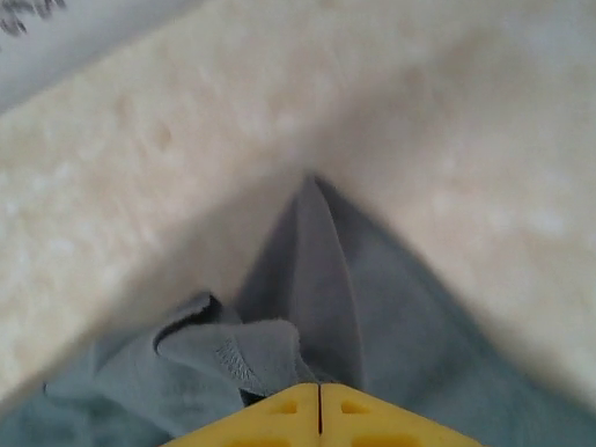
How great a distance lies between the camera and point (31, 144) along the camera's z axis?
339 millimetres

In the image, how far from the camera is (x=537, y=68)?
0.222m

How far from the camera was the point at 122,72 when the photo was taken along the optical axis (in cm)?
32.1

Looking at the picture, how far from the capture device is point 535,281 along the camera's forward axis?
0.205 metres

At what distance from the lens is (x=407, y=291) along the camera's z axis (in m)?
0.221

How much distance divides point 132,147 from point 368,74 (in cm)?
16.0

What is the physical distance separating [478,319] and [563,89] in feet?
0.388

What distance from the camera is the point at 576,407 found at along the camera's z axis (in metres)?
0.189

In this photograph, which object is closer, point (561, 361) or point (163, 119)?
point (561, 361)

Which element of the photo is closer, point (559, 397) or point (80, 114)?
point (559, 397)

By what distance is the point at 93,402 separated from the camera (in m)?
0.271

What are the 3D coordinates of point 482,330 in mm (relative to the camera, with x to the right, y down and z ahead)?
(86, 50, 209)

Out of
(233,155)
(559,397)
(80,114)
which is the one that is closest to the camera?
(559,397)

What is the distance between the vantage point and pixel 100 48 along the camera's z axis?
32.9cm

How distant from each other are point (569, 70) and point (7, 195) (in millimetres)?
369

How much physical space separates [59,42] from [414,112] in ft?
0.827

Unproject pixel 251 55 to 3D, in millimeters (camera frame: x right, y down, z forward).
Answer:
(-28, -104, 285)

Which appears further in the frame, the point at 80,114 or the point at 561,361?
the point at 80,114

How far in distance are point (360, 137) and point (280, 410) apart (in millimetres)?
191

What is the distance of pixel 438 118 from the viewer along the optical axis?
23.6 cm

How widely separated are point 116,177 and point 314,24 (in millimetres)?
160

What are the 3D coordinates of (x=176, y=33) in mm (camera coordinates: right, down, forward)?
(-81, -127, 310)

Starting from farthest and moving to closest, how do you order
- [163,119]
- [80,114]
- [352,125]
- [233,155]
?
[80,114]
[163,119]
[233,155]
[352,125]
